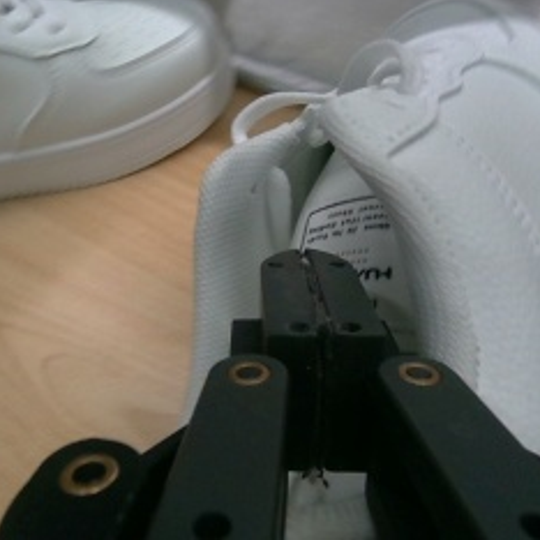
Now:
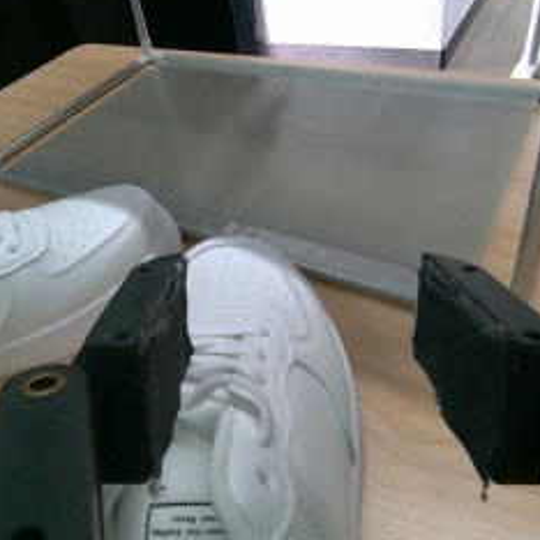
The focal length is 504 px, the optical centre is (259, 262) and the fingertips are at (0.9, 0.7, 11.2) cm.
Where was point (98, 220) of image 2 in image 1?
[154, 21]
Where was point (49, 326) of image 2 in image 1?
[86, 137]
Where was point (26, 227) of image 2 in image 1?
[69, 9]
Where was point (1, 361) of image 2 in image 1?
[23, 171]
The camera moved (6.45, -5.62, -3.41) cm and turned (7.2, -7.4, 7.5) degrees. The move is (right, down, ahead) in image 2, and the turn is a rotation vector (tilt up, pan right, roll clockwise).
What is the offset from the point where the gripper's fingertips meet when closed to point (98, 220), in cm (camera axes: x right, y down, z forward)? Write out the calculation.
Match in image 1: (154, 21)
Lens distortion: small
With the camera's turn undone = (154, 21) rotated by (-7.2, 7.4, -7.5) degrees = (199, 109)
Parallax in y = 109 - 220 = -111 px
Pixels from centre = 109 - 262 = -153 px
Depth = (focal length * move down - pixels from centre * move ahead) / parallax = (504 * (-5.62) - (-153) * (-3.41)) / (-111) = (-2832.48 - 521.73) / (-111) = -3354.21 / (-111) = 30.2 cm
Right of the camera = (x - centre x) * depth / focal length = (98 - 259) * 30.2 / 504 = -9.6 cm
Down from the camera = (y - centre y) * depth / focal length = (220 - 262) * 30.2 / 504 = -2.5 cm
From the fingertips = (right, down, depth) - fingertips = (-9.6, -2.5, 30.2) - (0.9, 0.7, 11.2) = (-10.5, -3.2, 19.0) cm
Between the fingers? no
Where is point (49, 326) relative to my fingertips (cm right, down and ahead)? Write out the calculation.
Match in image 1: (86, 137)
Lens distortion: small
With the camera's turn undone = (86, 137) rotated by (-7.2, 7.4, -7.5) degrees = (149, 224)
Parallax in y = 224 - 326 = -102 px
Pixels from centre = 224 - 262 = -38 px
Depth = (focal length * move down - pixels from centre * move ahead) / parallax = (504 * (-5.62) - (-38) * (-3.41)) / (-102) = (-2832.48 - 129.58) / (-102) = -2962.06 / (-102) = 29.0 cm
Right of the camera = (x - centre x) * depth / focal length = (49 - 259) * 29.0 / 504 = -12.1 cm
Down from the camera = (y - centre y) * depth / focal length = (326 - 262) * 29.0 / 504 = 3.7 cm
From the fingertips = (right, down, depth) - fingertips = (-12.1, 3.7, 29.0) - (0.9, 0.7, 11.2) = (-13.0, 3.0, 17.8) cm
Between the fingers? no
